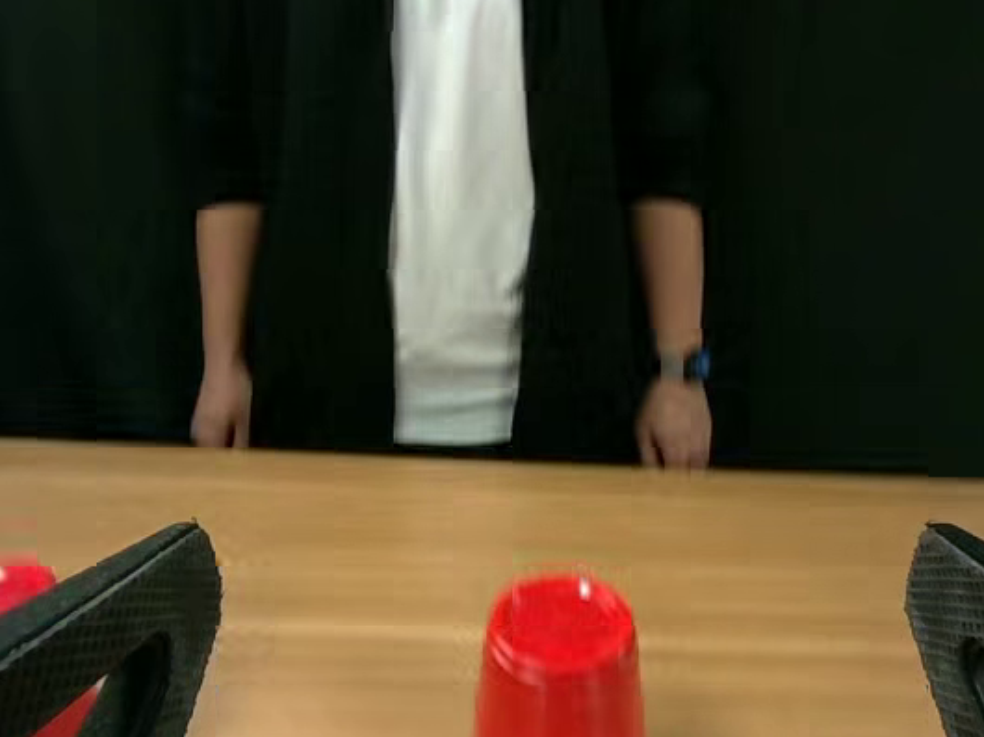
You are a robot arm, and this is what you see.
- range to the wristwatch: 0.71 meters
